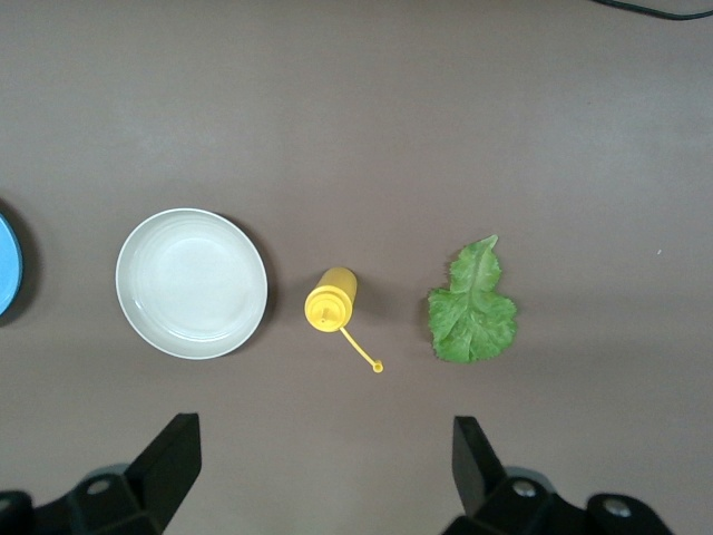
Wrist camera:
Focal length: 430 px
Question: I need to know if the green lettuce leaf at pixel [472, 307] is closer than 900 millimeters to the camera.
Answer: Yes

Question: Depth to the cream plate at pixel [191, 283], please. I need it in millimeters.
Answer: 570

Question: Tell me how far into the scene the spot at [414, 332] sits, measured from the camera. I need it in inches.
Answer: 22.6

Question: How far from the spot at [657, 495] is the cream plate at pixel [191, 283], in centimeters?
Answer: 70.8

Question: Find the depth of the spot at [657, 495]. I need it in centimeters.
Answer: 59.9

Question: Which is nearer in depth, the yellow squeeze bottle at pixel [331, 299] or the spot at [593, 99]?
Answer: yellow squeeze bottle at pixel [331, 299]

